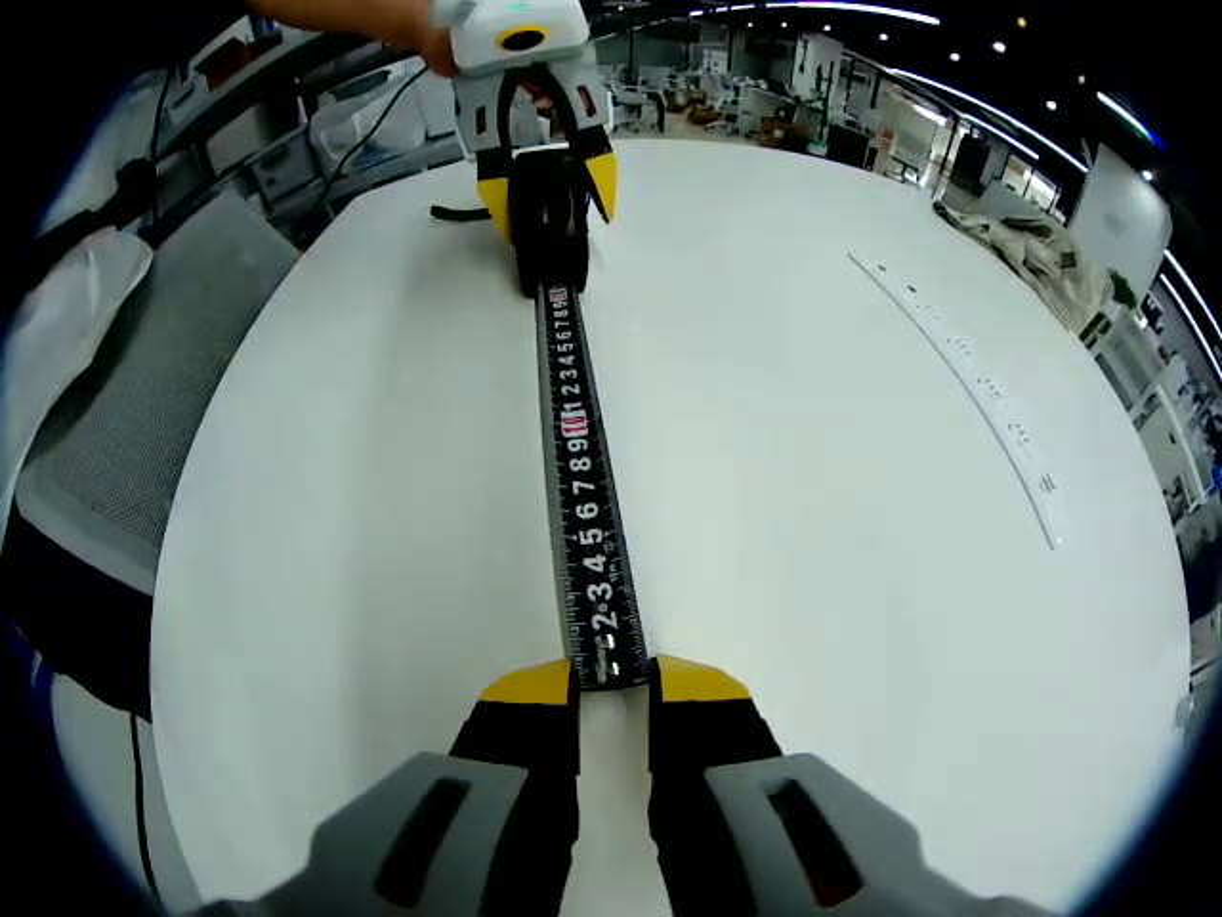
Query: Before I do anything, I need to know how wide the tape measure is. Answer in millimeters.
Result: 24
